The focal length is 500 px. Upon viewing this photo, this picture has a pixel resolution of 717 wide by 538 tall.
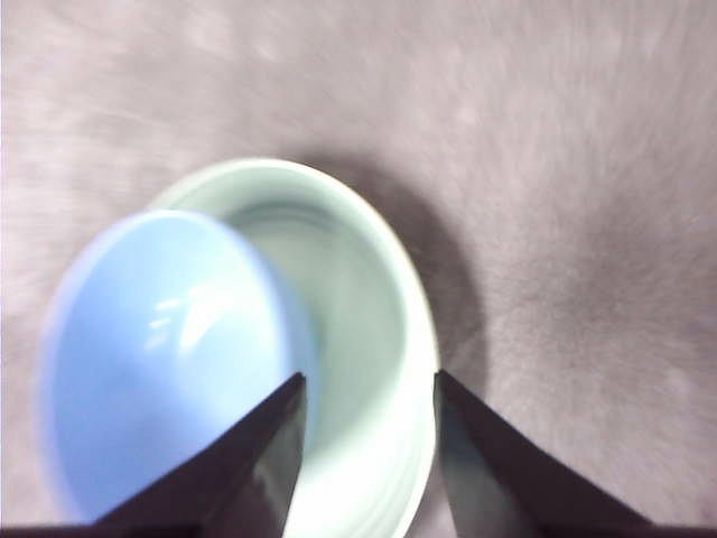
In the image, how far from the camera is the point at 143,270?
0.232 meters

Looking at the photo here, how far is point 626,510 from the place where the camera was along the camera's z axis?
0.069 m

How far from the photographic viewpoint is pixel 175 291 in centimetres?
24.0

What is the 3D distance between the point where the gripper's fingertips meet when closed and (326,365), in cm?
10.1

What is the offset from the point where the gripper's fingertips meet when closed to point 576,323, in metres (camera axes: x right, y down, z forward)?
(0.075, -0.009, 0.061)

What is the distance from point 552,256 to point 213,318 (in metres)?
0.156

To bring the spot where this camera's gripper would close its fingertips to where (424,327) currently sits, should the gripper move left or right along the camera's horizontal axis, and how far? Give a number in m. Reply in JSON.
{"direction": "right", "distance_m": 0.021}

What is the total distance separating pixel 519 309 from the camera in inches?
7.65

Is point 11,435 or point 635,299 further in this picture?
point 11,435

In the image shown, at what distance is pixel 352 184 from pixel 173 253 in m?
0.088

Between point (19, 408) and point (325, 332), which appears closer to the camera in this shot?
point (325, 332)

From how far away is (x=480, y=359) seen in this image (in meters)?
0.198

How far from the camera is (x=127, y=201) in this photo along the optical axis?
320 millimetres

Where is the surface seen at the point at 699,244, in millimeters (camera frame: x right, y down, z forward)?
(112, -8, 171)

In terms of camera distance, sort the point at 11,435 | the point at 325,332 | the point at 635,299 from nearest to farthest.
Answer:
the point at 635,299, the point at 325,332, the point at 11,435

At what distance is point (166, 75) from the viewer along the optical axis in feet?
1.065

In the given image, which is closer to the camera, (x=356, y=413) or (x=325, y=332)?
(x=356, y=413)

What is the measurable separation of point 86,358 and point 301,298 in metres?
0.101

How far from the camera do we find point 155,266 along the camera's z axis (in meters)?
0.232

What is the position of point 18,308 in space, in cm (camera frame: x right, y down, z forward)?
(-24.5, 2.9, 35.6)

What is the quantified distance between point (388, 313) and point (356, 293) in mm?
20

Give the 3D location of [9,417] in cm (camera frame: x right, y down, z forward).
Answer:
(-23.9, 10.1, 33.8)

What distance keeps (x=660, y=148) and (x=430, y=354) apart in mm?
111

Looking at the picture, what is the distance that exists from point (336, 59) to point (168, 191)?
12.7 centimetres

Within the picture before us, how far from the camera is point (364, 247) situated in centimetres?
22.4

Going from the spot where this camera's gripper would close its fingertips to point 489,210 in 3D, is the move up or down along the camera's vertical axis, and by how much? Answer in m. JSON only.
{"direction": "up", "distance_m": 0.053}

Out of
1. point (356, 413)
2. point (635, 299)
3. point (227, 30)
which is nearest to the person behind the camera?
point (635, 299)
